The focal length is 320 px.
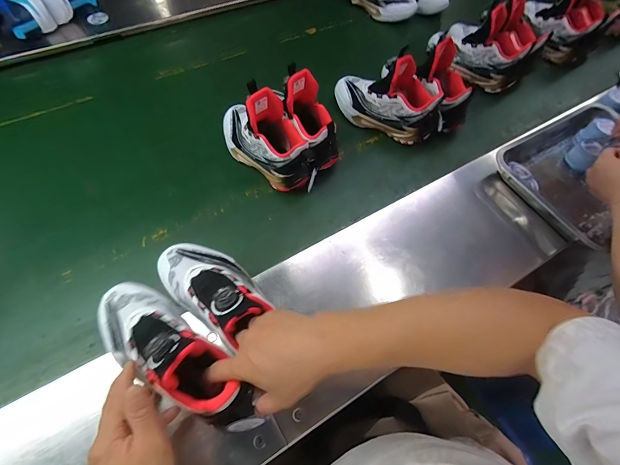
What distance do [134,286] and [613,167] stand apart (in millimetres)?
791

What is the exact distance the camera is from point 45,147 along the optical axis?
2.202 ft

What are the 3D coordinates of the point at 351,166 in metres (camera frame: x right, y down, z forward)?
(0.090, -0.143, 0.694)

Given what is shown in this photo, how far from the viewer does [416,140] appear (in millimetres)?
712

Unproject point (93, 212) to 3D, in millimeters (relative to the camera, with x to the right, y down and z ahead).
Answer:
(-411, -38, 612)

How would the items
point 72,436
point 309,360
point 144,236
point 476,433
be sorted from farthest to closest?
point 144,236 → point 476,433 → point 72,436 → point 309,360

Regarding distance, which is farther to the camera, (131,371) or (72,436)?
(72,436)

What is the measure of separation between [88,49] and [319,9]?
65.9 cm

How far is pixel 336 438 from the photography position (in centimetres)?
50.2

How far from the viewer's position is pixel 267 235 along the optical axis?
0.604 metres

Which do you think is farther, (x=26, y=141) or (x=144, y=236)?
(x=26, y=141)

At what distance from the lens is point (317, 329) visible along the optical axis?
0.307m

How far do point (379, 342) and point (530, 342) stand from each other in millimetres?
132

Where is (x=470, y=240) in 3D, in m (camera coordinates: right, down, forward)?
(0.296, 0.015, 0.595)

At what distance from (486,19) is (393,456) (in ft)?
2.973

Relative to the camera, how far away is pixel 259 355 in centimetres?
31.9

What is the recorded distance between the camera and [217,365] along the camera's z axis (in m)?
0.356

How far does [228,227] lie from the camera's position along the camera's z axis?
0.607m

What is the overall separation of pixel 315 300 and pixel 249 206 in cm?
23.4

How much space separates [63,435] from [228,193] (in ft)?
1.456

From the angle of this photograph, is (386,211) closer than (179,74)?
Yes

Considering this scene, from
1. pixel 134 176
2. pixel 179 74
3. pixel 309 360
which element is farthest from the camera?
pixel 179 74

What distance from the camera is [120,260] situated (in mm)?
569
